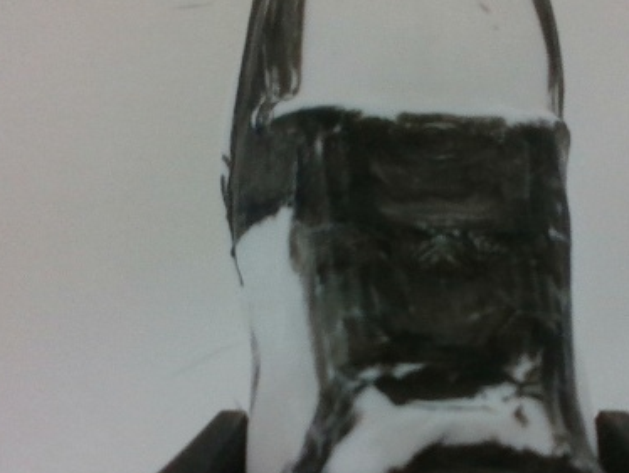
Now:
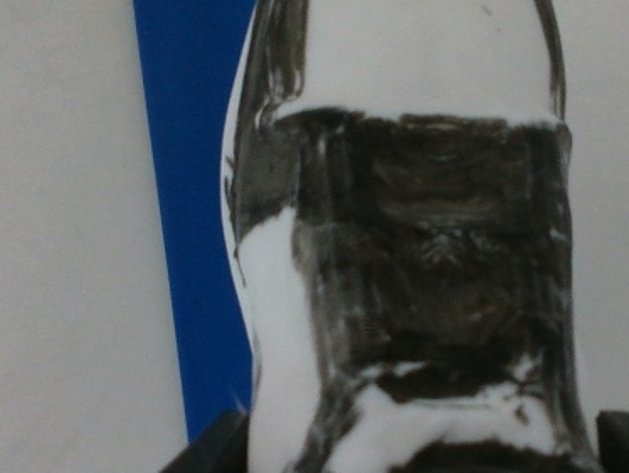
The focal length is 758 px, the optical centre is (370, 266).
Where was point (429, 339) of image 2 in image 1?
moved
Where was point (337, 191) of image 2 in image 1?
moved
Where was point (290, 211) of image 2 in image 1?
moved
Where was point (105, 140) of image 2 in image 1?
out of view
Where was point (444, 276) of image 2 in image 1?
moved
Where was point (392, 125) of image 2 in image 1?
moved
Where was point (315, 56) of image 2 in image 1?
moved
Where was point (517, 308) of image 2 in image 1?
on the gripper
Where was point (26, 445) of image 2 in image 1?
out of view
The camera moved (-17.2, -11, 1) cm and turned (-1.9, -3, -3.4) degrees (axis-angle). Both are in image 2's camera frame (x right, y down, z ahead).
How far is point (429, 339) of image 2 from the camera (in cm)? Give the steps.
Match in image 1: it moved, so can't triangulate
Depth by eye ≈ 8.7 cm
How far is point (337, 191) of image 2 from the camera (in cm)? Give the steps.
Match in image 1: it moved, so can't triangulate
Depth by eye ≈ 9.2 cm
